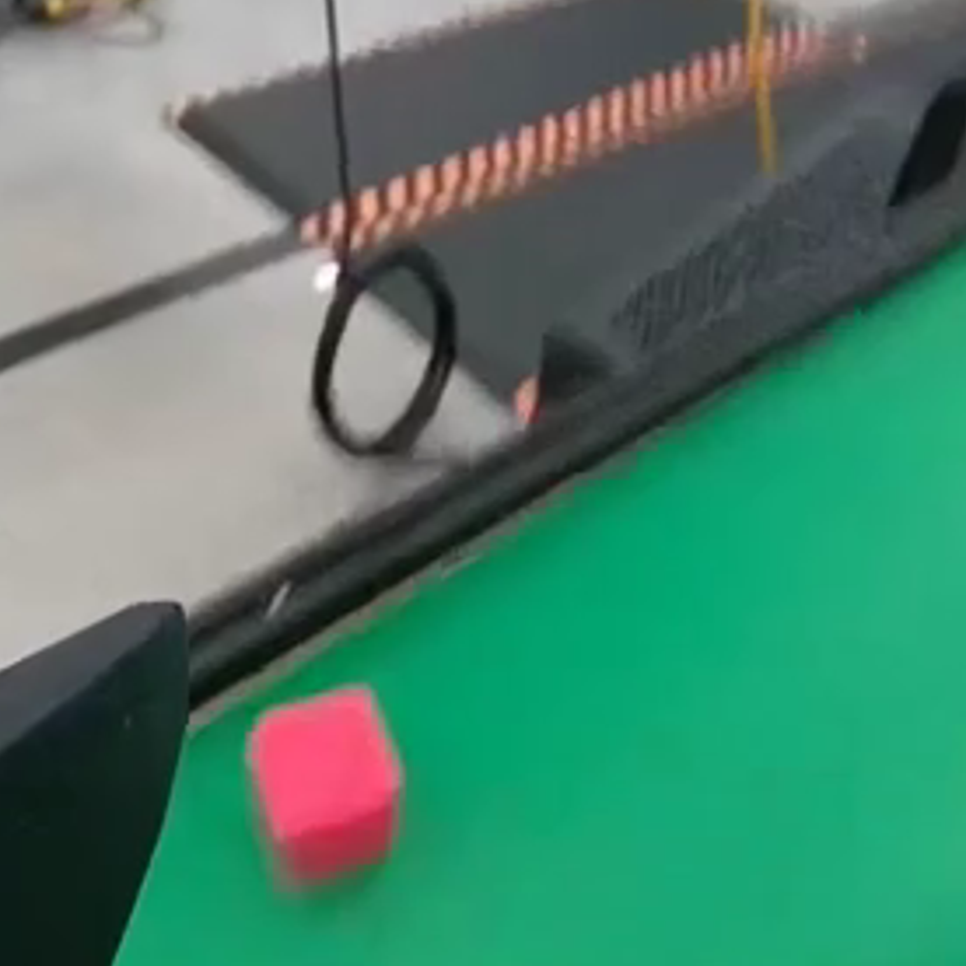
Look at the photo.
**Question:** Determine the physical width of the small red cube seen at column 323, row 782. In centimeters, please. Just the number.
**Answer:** 3.7

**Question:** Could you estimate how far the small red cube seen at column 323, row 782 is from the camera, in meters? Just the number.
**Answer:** 0.279

